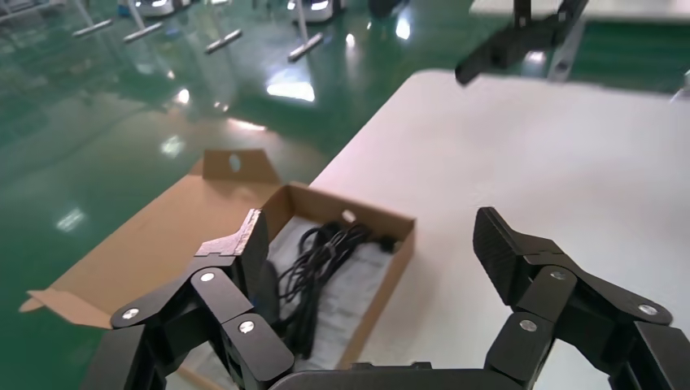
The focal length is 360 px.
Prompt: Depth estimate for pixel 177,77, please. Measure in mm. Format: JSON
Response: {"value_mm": 2902}

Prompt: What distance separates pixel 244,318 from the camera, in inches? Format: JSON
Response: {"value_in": 3.5}

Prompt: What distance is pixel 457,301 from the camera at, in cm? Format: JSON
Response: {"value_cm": 36.7}

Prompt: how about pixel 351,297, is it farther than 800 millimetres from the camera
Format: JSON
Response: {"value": false}

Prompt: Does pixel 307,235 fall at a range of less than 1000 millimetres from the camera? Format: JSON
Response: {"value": true}

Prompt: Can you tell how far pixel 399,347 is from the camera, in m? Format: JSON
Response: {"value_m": 0.339}

